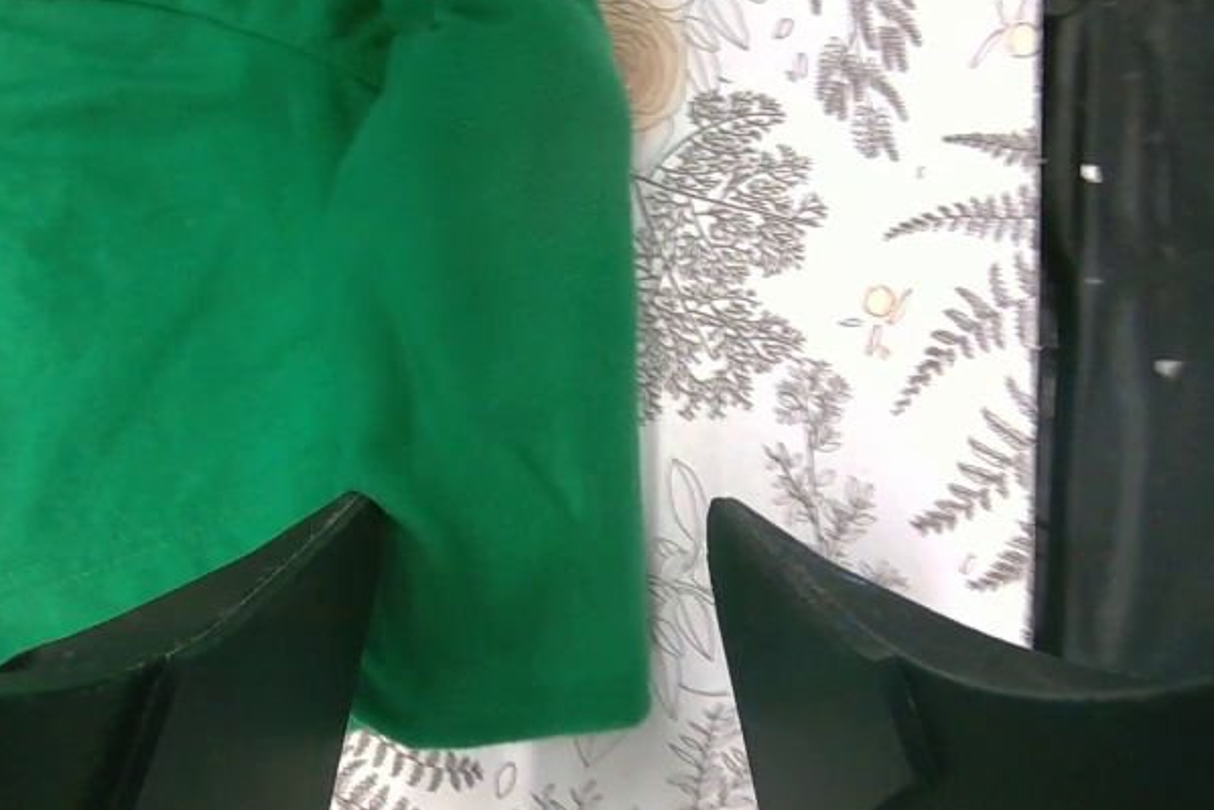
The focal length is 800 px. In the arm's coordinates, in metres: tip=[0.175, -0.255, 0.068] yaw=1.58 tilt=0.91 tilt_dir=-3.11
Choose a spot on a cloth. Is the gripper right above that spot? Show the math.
Cloth: pixel (273, 226)
Going straight down, the gripper lands at: (541, 513)
Offset right in the image ≈ -0.069 m
Offset up in the image ≈ 0.068 m
Image right, in the arm's axes = (cos(yaw), sin(yaw)) = (cos(1.58), sin(1.58)) = (-0.009, 1.000)
Image up, in the arm's axes = (-sin(yaw), cos(yaw)) = (-1.000, -0.009)
Move = offset right · image right + offset up · image up = -0.069 · (-0.009, 1.000) + 0.068 · (-1.000, -0.009) = (-0.067, -0.070) m
New position = tip + move = (0.175, -0.255) + (-0.067, -0.070) = (0.108, -0.325) m
Length of the move = √((-0.067)² + (-0.070)²) = 0.097 m
Lined up (within 0.02 m)? 0.097 ≥ 0.02, so no
